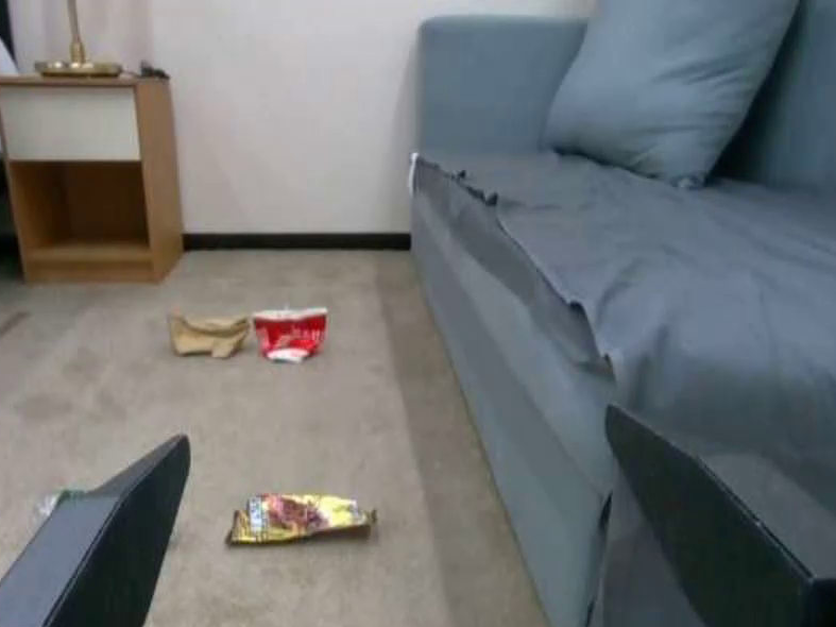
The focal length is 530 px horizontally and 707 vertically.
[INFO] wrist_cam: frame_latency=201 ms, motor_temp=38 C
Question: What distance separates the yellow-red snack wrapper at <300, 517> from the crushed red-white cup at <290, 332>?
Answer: 49.7cm.

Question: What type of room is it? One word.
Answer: Indoor

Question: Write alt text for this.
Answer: Crumpled wrappers lie on a carpet next to a sofa, seen between two gripper jaws.

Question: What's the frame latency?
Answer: 201 ms

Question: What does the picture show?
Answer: A gripper's two dark jaws frame a carpeted floor with litter scattered on it, beside a blue-grey sofa and a small wooden cabinet.

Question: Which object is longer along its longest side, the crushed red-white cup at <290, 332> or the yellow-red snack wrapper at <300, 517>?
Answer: The yellow-red snack wrapper.

